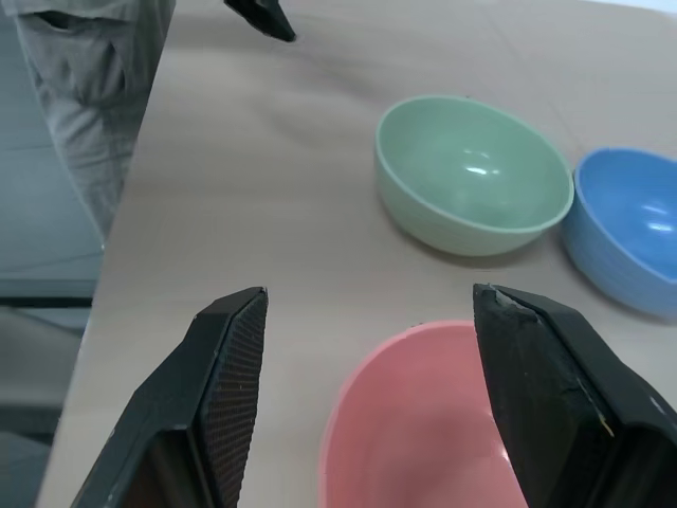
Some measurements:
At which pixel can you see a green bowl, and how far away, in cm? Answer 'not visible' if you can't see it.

(473, 175), 33 centimeters

